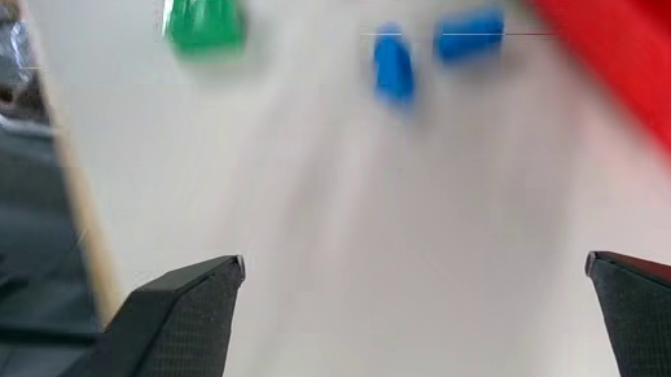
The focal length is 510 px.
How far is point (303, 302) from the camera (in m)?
0.20
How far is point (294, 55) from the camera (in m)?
0.26
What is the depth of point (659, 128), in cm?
21.0
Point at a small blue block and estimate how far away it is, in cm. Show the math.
Location: (469, 34)
Edge pixels: (435, 44), (505, 25)
Size in the image = √((505 − 435)² + (44 − 25)²) = 73 px
Physical size ≈ 3.6 cm
Depth = focal length × physical size / size in the image = 510 × 3.6 / 73 = 25.2 cm
